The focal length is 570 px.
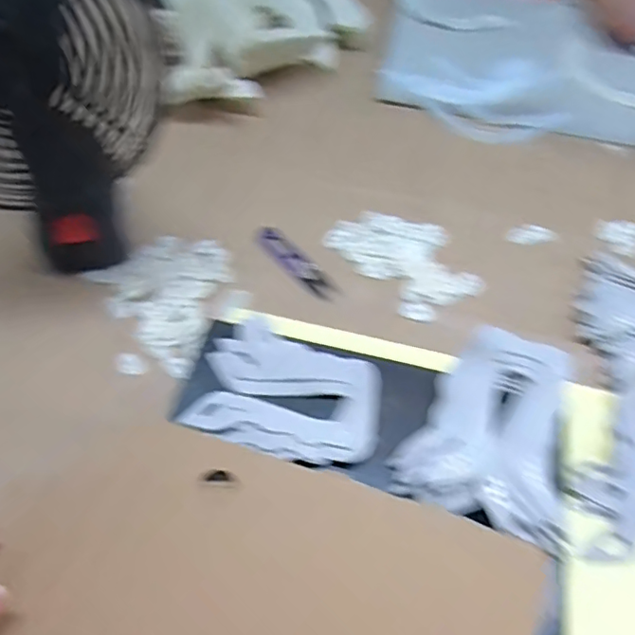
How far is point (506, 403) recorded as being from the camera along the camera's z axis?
1.386 feet

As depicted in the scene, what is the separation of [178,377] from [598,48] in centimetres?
70.0

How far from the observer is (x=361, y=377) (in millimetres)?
444

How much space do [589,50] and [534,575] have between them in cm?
68.7

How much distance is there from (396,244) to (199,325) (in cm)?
20.5

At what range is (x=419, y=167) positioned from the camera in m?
0.63

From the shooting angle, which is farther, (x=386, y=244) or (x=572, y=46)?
(x=572, y=46)

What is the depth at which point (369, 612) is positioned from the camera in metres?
0.37

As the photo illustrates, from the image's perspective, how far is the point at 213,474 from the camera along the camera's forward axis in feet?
1.29

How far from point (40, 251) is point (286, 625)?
1.206 feet

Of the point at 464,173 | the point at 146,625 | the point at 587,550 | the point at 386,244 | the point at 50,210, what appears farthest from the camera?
the point at 464,173

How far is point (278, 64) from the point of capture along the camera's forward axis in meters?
0.69

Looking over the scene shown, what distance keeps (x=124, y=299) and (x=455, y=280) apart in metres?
0.31

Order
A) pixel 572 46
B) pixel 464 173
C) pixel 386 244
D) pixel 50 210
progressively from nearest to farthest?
pixel 50 210, pixel 386 244, pixel 464 173, pixel 572 46

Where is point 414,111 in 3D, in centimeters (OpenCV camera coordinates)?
(11.6, -24.6, 67.6)

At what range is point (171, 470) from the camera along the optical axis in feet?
1.29

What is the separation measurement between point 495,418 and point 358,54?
0.53 m

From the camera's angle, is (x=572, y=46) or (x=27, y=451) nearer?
(x=27, y=451)

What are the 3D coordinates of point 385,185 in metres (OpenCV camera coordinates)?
(0.072, -0.141, 0.604)

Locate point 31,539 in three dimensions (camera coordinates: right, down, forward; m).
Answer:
(-0.187, 0.145, 0.370)

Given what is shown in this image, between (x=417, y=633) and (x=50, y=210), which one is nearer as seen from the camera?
(x=417, y=633)

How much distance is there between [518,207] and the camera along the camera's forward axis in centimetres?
61.6

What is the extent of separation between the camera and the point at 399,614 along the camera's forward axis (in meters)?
0.37
